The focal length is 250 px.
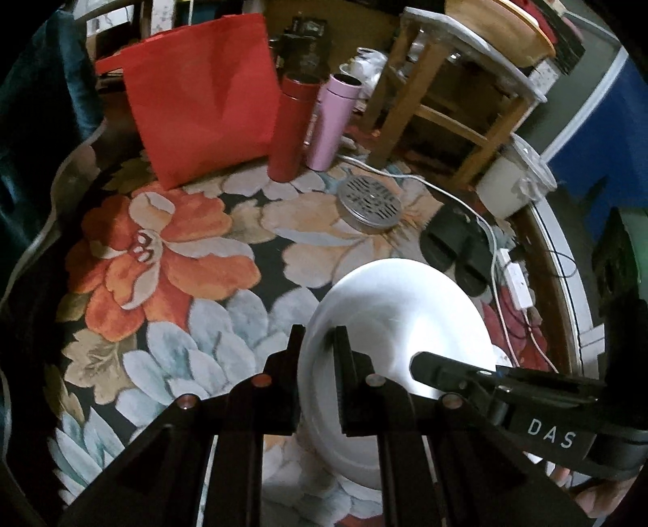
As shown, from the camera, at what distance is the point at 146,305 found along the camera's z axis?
1.009ft

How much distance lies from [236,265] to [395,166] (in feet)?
1.64

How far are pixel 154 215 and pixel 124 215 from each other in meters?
0.07

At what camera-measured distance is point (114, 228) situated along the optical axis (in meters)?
0.34

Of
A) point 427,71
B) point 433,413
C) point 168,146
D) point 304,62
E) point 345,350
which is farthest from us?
point 304,62

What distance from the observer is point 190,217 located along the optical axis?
0.39 meters

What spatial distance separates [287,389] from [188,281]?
13.07 inches

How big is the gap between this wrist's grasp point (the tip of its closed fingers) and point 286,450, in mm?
262

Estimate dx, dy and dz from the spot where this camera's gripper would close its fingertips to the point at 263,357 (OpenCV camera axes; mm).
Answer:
(-85, 88, 200)

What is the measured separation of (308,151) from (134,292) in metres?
0.43

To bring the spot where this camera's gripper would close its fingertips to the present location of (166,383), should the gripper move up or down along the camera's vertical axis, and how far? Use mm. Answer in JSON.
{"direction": "down", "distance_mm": 123}

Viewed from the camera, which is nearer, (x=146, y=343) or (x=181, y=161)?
(x=146, y=343)

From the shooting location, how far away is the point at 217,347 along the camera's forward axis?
318 mm

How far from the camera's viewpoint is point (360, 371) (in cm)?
8.6

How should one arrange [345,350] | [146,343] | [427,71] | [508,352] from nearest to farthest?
[345,350] → [146,343] → [427,71] → [508,352]

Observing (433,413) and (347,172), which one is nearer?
(433,413)

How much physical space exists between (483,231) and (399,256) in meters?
0.32

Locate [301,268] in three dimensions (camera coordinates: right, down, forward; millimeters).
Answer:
(-35, -2, 409)

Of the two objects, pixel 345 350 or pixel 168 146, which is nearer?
pixel 345 350

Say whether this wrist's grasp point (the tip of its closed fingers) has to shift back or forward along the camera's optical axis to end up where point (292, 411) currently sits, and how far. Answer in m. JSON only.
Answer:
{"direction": "back", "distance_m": 0.059}

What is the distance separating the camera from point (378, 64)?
0.58 meters

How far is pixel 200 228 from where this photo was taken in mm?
390

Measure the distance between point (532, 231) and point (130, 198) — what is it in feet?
3.76

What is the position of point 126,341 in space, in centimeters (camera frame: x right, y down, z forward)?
(-29.1, 10.7, 27.4)

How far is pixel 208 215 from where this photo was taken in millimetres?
405

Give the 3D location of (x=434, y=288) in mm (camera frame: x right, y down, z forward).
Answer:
(62, 10, 128)

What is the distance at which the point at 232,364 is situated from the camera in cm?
31.3
